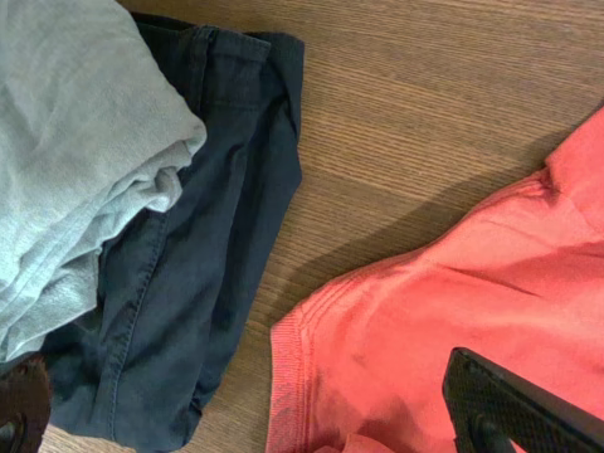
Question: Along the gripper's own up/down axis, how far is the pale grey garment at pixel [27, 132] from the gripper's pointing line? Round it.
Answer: up by 3 centimeters

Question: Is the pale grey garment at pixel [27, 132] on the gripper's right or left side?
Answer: left

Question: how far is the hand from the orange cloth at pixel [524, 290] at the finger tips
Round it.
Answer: 18 centimeters

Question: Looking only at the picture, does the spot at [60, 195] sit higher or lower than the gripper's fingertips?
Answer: higher

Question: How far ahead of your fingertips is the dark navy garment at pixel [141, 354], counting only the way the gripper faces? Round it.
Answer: 9 centimeters

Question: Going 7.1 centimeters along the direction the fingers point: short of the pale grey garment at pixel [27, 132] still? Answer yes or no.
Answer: yes

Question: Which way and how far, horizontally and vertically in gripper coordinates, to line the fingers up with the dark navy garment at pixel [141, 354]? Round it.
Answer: left by 5 centimeters / down by 8 centimeters

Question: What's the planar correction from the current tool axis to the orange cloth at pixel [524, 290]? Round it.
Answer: right by 14 centimeters / down by 5 centimeters

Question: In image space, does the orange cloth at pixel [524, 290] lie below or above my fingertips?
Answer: above

